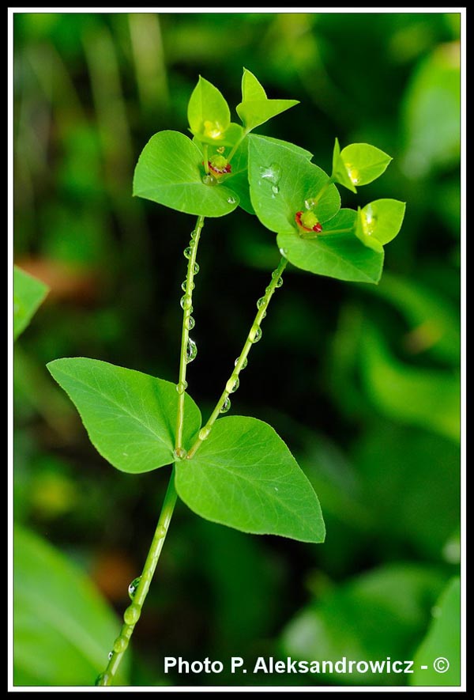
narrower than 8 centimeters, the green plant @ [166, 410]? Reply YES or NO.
YES.
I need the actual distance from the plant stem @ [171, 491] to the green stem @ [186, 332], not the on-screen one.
Approx. 2.1 centimeters.
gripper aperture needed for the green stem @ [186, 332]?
Approx. 0.1 centimeters.
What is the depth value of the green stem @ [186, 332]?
Approx. 13.8 centimeters.
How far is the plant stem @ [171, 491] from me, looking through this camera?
Approx. 13.8 centimeters.
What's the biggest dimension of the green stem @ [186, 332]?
Approx. 3.2 centimeters.
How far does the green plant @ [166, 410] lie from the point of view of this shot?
Approx. 15.1 centimeters.
